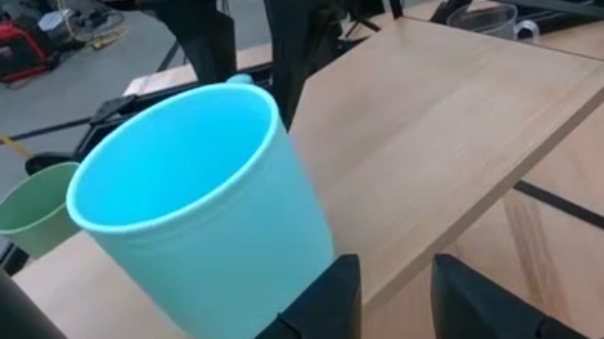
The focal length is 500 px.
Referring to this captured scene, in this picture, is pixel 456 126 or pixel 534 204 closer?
pixel 456 126

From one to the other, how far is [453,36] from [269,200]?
0.26m

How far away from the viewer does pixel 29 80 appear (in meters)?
4.19

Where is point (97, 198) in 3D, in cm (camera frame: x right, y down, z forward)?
(-7.9, 1.2, 20.0)

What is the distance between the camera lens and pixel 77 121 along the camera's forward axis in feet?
10.68

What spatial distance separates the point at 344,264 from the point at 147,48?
4074 mm

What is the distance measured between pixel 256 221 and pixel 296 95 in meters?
0.10

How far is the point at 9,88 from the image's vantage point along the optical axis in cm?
417.8

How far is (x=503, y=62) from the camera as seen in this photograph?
32.8 cm

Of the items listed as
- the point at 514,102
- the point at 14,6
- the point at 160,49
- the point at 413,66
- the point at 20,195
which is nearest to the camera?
the point at 514,102

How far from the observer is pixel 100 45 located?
13.996ft

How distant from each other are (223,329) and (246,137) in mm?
82

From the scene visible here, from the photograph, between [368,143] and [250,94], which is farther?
[368,143]

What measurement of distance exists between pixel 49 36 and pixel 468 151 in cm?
457.5

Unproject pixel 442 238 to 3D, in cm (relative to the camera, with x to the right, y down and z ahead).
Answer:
(6.9, 3.4, 23.6)

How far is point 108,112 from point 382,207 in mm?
651

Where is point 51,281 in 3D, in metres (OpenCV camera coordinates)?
(-0.151, 0.068, 0.313)

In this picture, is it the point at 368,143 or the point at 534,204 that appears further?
the point at 534,204

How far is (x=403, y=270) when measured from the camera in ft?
0.75

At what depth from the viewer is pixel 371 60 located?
1.279 feet

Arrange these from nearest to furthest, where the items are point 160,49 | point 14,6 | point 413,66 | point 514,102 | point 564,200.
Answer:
point 514,102, point 413,66, point 564,200, point 160,49, point 14,6

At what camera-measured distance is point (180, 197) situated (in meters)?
0.23

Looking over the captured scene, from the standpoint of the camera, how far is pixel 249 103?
0.21 meters
